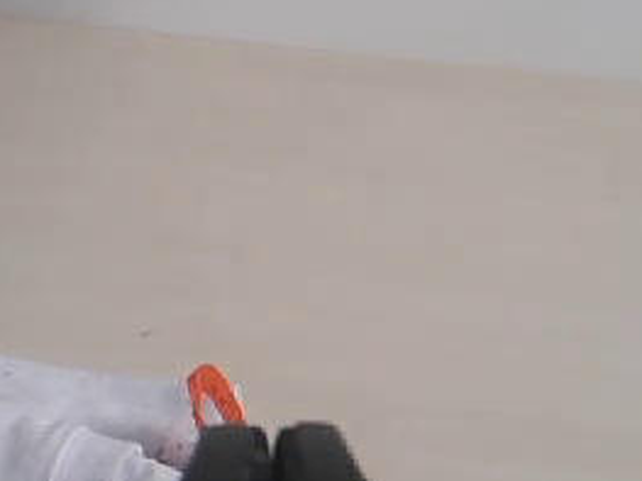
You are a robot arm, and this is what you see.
Can you tell how far pixel column 377, row 333 is from the camera?

482 mm

What's the camera's distance to pixel column 406, row 1?

708 mm

Guess how far pixel column 355, row 103 is from the lens.

664 mm

